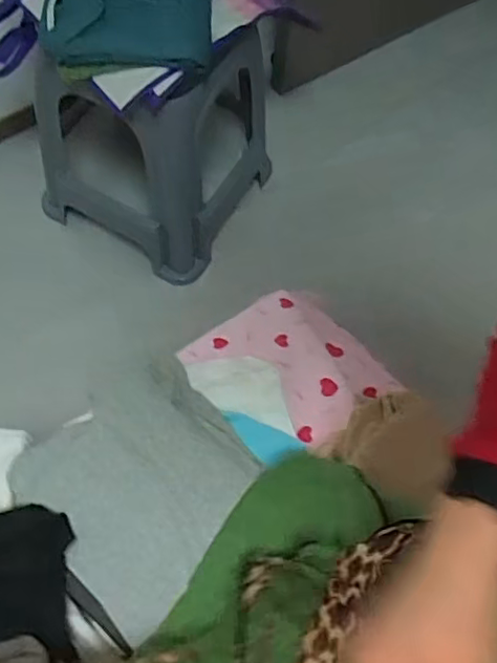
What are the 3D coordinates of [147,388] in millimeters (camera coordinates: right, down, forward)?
(-103, 58, 652)

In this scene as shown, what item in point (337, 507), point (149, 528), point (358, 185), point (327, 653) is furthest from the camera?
point (358, 185)

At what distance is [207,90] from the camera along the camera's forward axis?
1193mm

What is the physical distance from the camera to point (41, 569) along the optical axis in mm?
586

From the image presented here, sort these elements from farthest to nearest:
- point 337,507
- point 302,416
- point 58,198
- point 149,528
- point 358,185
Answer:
point 358,185 > point 58,198 > point 302,416 > point 149,528 > point 337,507

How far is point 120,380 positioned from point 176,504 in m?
0.139

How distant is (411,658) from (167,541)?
0.994ft

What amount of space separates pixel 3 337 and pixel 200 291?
43.8 centimetres

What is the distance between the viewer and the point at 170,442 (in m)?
0.615

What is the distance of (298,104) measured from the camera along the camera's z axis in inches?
58.78

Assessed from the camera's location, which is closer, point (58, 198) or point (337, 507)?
point (337, 507)

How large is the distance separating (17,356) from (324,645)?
1.129 meters

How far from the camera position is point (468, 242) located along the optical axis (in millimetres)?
1599

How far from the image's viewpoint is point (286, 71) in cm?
157.1

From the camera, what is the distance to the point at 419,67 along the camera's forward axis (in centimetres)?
159.3

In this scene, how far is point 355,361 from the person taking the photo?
2.524 feet

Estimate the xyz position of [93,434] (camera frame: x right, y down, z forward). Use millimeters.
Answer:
(-150, 100, 621)

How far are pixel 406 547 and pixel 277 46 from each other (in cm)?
133.7

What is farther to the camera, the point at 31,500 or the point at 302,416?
the point at 302,416

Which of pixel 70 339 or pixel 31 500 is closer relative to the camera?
pixel 31 500

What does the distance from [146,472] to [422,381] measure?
833 mm

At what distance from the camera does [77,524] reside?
597mm

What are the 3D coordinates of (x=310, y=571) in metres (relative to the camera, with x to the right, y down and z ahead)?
(0.044, 0.170, 0.464)
